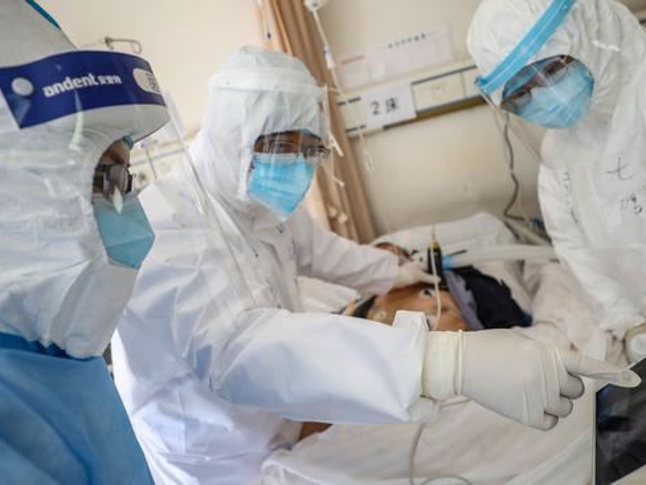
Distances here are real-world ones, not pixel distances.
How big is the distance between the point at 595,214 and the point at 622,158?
0.18 meters

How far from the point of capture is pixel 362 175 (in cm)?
222

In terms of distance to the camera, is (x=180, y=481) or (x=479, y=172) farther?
(x=479, y=172)

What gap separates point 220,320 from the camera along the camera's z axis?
2.83ft

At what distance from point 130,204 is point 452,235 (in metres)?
1.63

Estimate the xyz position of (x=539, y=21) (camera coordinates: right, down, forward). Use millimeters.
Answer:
(560, -569, 1089)

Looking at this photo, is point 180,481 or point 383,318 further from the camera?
point 383,318

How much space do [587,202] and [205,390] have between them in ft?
4.01

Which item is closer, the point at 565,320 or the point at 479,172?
the point at 565,320

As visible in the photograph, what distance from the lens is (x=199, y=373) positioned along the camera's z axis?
2.90 ft

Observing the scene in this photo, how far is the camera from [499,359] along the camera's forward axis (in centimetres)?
70

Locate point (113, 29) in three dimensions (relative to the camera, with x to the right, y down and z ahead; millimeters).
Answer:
(-925, -937, 1895)

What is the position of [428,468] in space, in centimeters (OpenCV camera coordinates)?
(22, 47, 89)

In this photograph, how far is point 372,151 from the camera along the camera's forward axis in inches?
86.2

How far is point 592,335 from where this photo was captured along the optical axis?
1261 millimetres

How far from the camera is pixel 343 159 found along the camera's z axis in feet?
6.92

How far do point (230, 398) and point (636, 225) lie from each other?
1.14 m

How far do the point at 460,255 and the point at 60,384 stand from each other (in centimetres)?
153

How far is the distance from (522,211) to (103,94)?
209 centimetres

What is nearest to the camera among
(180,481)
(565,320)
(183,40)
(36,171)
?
(36,171)

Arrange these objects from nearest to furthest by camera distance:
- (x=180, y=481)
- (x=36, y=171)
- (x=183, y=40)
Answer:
(x=36, y=171) < (x=180, y=481) < (x=183, y=40)

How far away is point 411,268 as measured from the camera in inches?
66.4

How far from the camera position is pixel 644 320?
1235 mm
